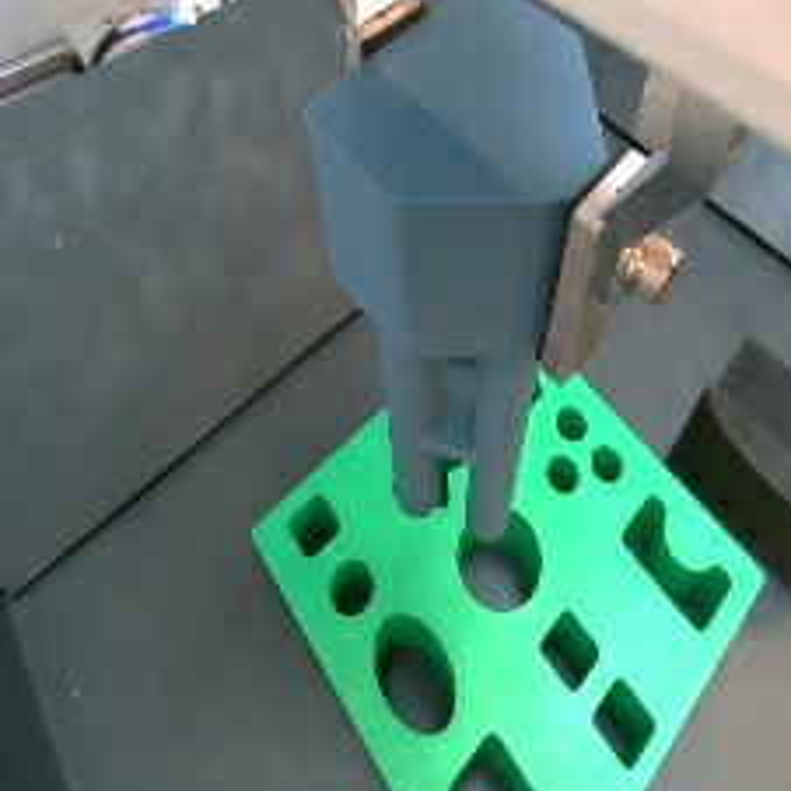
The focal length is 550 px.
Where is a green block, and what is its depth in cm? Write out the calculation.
Location: (575, 694)
Edges: (365, 739), (660, 465)
Size in the image = sqrt((660 - 365)^2 + (739 - 465)^2) = 403 px
Actual size ≈ 22.7 cm
Depth = focal length * actual size / size in the image = 550 * 22.7 / 403 = 31.0 cm
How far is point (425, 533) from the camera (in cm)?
34.3
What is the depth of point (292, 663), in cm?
35.2
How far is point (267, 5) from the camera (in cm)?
42.5
